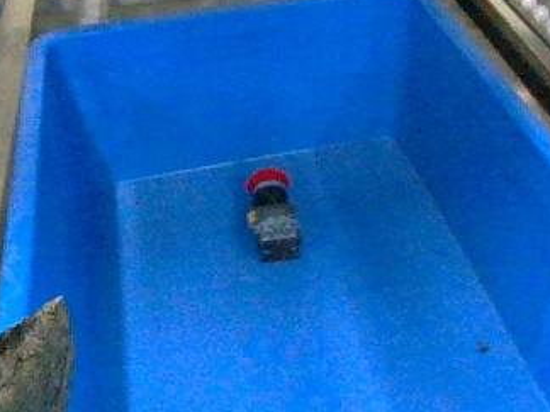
Question: What's the distance from my viewpoint to the red button @ (272,207)?
Answer: 582 mm.

Question: What's the length of the vector from the red button @ (272,207) to the point at (308,163)?
Answer: 103 mm.

Question: Determine the distance from the point at (129,138) to the point at (196,285).
Answer: 169 mm.

Question: Checking: how far is the point at (465,307) from the point at (510,158)?
Answer: 128 mm.

